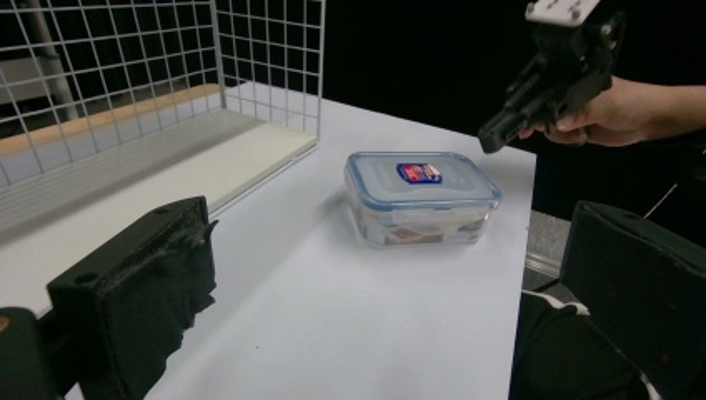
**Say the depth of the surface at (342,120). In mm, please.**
549 mm

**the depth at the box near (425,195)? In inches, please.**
11.4 in

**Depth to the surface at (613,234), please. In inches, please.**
3.0 in

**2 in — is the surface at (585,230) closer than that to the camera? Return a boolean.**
False

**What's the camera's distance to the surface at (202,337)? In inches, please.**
8.7 in

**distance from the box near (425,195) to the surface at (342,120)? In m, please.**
0.294 m

